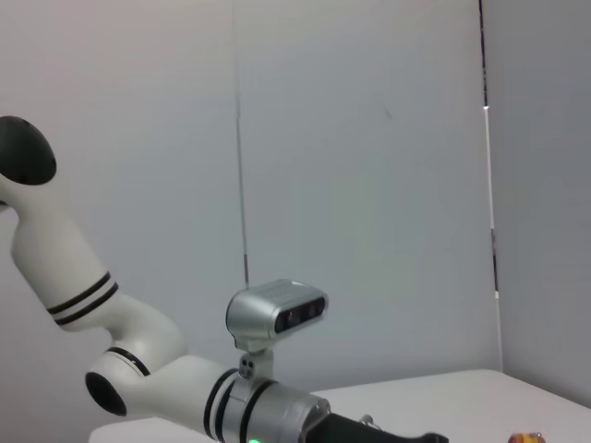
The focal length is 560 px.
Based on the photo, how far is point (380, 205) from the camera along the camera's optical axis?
880mm

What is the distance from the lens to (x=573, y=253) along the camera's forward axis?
738 millimetres

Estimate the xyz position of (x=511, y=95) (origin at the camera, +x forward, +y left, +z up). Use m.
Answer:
(0.842, -0.312, 0.190)

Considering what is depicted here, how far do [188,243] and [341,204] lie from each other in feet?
0.78

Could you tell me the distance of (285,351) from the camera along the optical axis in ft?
2.81

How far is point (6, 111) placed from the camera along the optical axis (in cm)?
76.7

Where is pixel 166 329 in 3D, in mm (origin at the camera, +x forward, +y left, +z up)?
(496, 119, -94)

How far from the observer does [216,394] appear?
0.43m

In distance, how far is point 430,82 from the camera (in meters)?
0.89

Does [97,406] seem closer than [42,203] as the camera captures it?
No

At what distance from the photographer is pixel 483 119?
908 mm

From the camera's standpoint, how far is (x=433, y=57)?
2.922 ft

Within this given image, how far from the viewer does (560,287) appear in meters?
0.77

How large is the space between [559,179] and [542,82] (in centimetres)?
13.6

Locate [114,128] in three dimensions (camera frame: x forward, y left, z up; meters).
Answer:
(0.796, 0.264, 0.133)

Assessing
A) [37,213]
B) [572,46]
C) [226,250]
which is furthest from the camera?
[226,250]

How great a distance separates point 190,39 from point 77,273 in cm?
46.9

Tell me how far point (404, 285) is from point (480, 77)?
35.6 cm

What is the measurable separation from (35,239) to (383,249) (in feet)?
1.80

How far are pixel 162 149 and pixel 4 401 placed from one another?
16.00 inches

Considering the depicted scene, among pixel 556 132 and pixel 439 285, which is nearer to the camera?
pixel 556 132

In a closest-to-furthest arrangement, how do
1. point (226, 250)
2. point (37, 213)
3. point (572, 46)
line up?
point (37, 213) < point (572, 46) < point (226, 250)

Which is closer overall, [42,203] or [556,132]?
[42,203]
